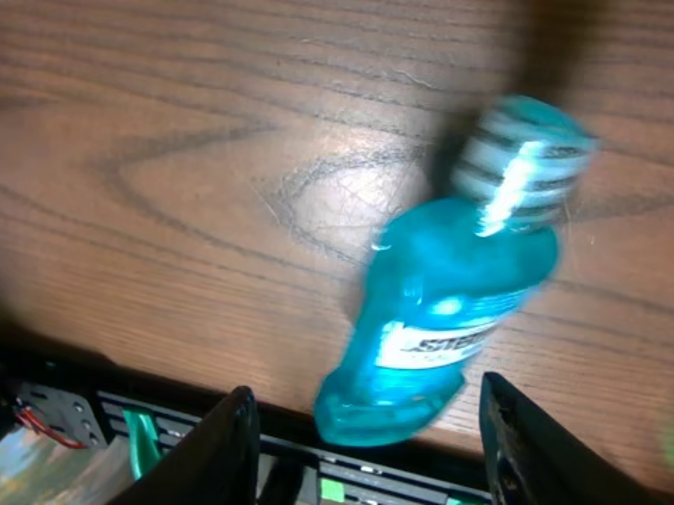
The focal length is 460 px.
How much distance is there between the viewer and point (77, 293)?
0.32 metres

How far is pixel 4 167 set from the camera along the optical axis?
0.27 meters

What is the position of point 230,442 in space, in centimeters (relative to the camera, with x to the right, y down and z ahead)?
(-1.6, 2.9, 6.9)

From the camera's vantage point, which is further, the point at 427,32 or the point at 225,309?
the point at 225,309

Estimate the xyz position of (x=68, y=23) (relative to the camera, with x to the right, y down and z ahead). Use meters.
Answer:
(-0.120, -0.103, 0.206)

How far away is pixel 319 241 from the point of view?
0.762 ft

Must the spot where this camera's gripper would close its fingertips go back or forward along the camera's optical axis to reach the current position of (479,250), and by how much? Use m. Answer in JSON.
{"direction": "forward", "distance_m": 0.055}

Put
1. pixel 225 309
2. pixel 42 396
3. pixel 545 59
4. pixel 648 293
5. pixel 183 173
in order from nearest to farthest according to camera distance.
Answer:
1. pixel 545 59
2. pixel 648 293
3. pixel 183 173
4. pixel 225 309
5. pixel 42 396

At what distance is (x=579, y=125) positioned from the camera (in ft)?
0.55

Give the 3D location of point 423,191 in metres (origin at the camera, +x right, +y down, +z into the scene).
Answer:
(0.038, -0.027, 0.201)

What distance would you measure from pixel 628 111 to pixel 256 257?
183mm

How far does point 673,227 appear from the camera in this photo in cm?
17.8

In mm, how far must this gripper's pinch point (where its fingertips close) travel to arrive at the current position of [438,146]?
128

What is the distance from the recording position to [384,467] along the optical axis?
0.29m

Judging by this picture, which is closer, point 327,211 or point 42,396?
point 327,211

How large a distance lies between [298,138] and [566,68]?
0.362 ft

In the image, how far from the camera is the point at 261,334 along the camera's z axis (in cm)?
28.4

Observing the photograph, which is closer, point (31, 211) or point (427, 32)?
point (427, 32)

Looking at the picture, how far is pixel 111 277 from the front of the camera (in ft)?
0.97

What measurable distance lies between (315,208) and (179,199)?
76 mm

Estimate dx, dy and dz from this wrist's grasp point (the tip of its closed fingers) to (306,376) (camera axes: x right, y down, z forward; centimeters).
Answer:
(-2.3, 4.5, 19.8)

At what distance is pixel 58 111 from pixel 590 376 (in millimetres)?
305

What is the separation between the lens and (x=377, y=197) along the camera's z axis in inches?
8.24

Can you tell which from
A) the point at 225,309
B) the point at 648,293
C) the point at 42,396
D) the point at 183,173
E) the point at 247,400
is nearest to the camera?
the point at 247,400

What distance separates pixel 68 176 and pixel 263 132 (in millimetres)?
127

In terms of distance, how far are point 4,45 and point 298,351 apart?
0.716 feet

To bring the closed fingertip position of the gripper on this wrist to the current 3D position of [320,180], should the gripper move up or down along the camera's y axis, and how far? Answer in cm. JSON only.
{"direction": "up", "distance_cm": 6.8}
